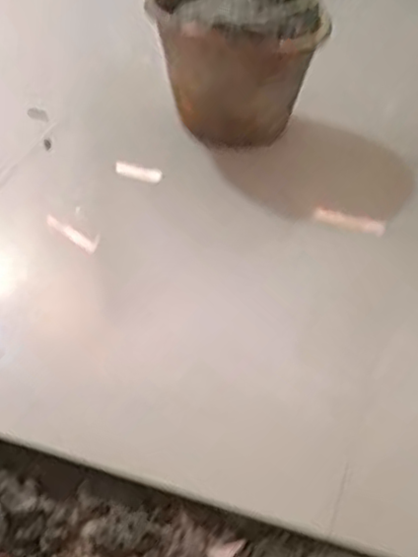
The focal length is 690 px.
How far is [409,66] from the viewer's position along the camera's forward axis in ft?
3.875

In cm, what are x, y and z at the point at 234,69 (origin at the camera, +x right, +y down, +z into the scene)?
(4.1, -31.3, 108.7)

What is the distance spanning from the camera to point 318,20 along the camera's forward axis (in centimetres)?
113.4

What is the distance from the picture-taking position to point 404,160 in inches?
44.89

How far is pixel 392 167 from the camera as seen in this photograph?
1.154 meters

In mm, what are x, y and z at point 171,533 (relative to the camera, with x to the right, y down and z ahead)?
(-39, 263, 683)

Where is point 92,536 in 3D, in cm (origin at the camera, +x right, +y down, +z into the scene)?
(-12.0, 26.6, 68.8)

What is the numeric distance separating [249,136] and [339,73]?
11.66 inches

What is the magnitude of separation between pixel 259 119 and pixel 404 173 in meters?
0.254

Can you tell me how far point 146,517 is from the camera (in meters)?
0.697

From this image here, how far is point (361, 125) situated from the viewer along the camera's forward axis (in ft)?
4.015

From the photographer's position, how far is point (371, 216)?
124.1 centimetres

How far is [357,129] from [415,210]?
183 mm

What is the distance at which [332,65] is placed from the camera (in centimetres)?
134.4

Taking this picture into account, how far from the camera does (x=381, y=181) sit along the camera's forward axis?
118.5 cm

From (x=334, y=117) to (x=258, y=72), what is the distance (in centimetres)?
25.4

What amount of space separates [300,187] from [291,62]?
31.3cm
